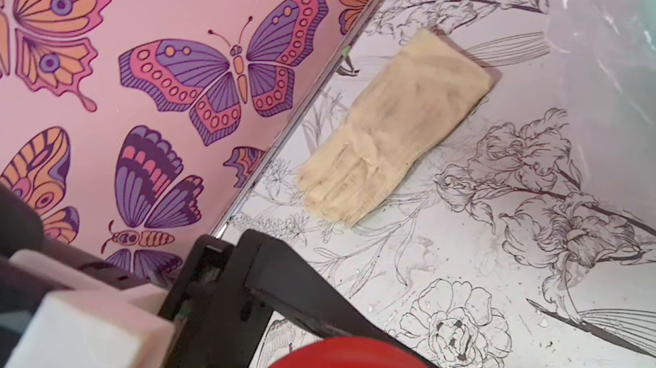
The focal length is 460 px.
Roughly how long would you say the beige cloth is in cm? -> 24.1
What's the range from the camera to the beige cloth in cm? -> 52.4
